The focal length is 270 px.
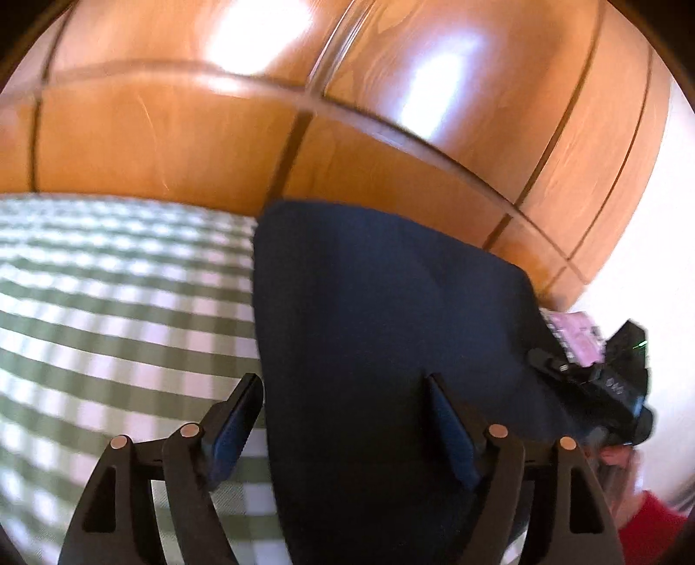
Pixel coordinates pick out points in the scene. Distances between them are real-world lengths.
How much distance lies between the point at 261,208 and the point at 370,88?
0.638 feet

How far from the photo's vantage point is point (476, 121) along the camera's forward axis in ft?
0.877

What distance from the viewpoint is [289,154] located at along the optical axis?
0.264m

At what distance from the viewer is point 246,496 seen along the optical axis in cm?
8.8

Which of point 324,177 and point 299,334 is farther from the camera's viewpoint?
point 324,177

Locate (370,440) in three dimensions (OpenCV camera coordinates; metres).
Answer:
(0.012, 0.060, 0.104)

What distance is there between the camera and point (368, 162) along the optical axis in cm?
29.3

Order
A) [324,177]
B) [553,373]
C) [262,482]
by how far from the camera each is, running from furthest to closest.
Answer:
1. [324,177]
2. [553,373]
3. [262,482]

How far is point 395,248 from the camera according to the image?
0.175 meters

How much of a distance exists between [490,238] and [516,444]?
18.09 inches

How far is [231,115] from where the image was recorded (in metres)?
0.215

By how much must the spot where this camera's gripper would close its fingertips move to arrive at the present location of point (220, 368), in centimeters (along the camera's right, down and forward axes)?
(-6.6, 0.2, 0.2)

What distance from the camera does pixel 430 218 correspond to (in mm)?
372

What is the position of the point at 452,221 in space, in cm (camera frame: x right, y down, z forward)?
(17.5, -12.7, 38.4)

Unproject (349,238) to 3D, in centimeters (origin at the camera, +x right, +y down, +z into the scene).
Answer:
(0.5, -3.9, 16.3)

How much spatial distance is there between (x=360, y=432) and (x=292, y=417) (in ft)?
0.097

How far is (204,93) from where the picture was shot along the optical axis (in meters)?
0.186

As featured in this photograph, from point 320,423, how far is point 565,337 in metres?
0.612

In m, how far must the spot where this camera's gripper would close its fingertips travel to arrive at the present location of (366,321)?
0.028

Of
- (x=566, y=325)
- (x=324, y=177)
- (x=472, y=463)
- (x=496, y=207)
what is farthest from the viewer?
(x=566, y=325)

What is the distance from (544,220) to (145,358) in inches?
25.55

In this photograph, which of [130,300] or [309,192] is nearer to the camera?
[130,300]

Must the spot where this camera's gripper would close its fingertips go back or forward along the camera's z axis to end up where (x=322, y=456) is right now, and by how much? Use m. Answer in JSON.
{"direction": "back", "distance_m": 0.035}

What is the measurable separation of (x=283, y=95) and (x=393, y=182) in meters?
0.177

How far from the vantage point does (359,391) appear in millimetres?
116

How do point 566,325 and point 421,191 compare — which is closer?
point 421,191

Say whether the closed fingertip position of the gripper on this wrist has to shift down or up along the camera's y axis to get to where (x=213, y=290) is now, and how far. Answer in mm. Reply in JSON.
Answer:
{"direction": "up", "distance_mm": 43}
